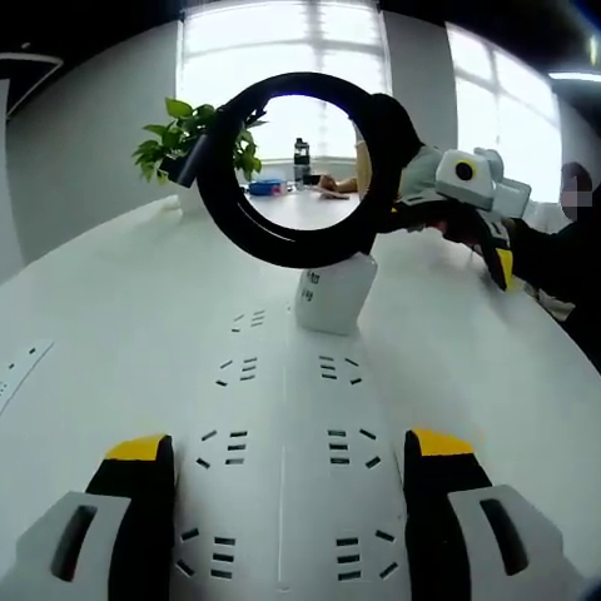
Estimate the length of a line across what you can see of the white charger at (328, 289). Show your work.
Real span ≈ 3.7 cm
Opposite edges: (299, 282), (366, 299)
Apparent span = √((366 - 299)² + (299 - 282)²) = 69 px
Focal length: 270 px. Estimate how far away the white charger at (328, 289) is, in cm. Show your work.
Distance from the camera = focal length · real span / apparent span = 270 · 3.7 / 69 = 14.5 cm
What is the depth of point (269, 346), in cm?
14.4
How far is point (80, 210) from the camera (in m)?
1.873
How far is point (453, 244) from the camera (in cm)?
40.6
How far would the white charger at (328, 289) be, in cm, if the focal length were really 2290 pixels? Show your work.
Distance from the camera = focal length · real span / apparent span = 2290 · 3.7 / 69 = 122.8 cm
